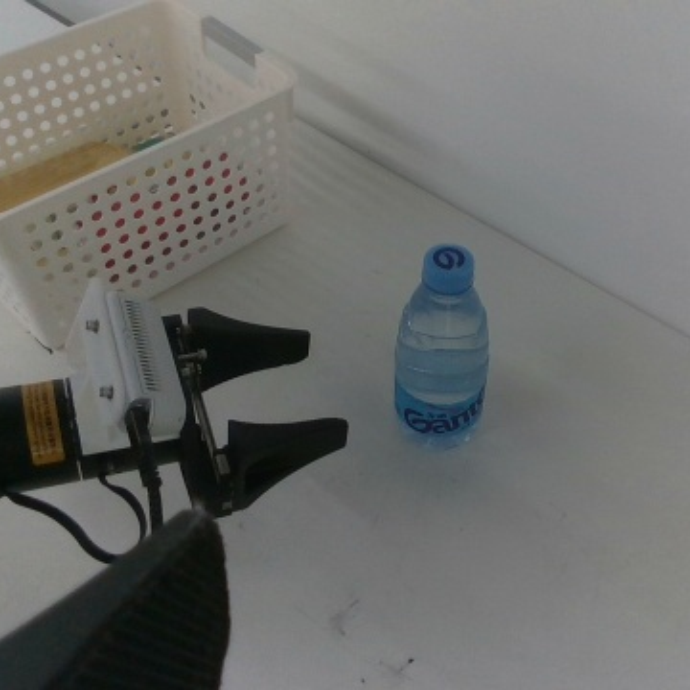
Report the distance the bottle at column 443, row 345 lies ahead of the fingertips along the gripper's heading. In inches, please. 16.4
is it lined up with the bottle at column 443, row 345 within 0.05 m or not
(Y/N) N
